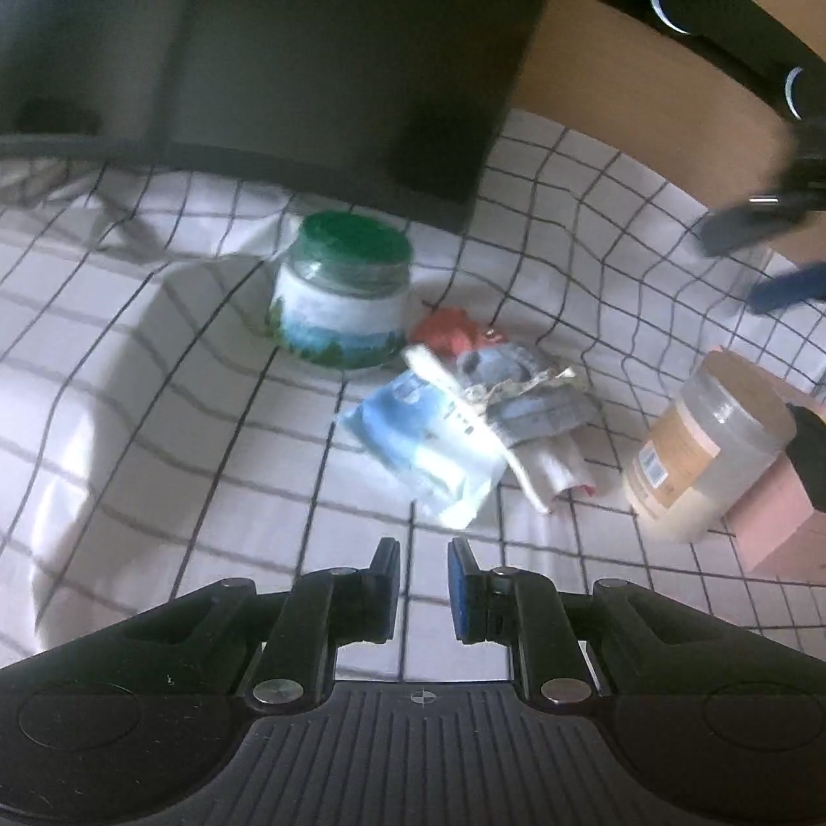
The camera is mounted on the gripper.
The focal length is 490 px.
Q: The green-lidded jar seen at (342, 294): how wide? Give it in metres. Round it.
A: approx. 0.08 metres
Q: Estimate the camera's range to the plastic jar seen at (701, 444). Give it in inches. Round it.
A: approx. 9 inches
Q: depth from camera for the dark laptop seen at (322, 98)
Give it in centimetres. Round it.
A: approx. 23 centimetres
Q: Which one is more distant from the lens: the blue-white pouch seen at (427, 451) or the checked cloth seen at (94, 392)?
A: the blue-white pouch
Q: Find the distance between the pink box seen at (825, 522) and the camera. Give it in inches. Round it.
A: approx. 9 inches
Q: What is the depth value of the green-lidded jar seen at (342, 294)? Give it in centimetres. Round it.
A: approx. 24 centimetres
